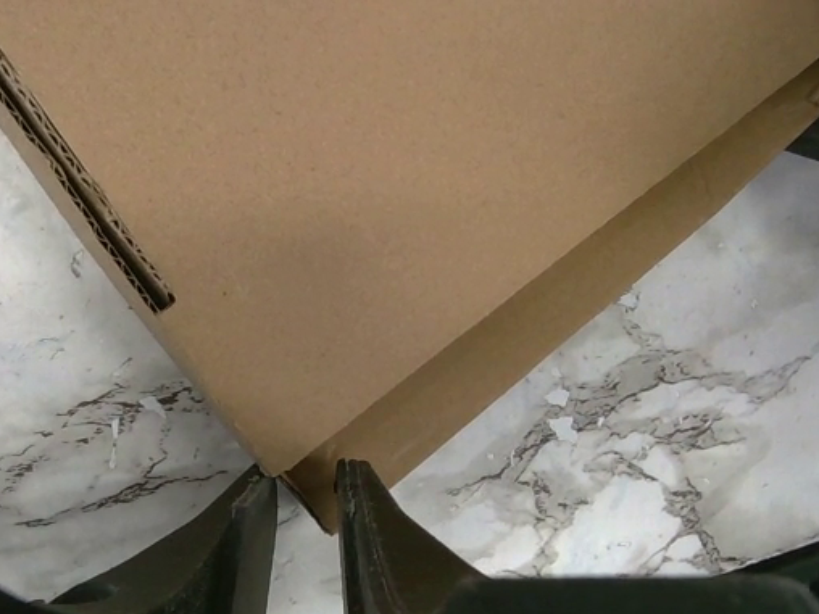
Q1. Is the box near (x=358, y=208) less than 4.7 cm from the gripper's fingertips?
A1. no

